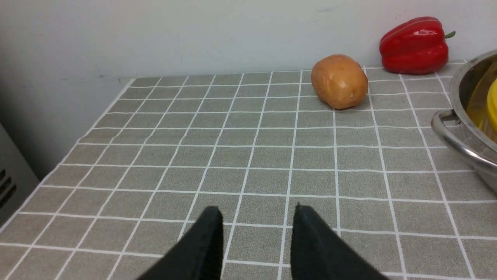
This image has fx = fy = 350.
Please tell me the depth of the potato as seen from the camera. Tell me briefly.
Estimated at 17 in.
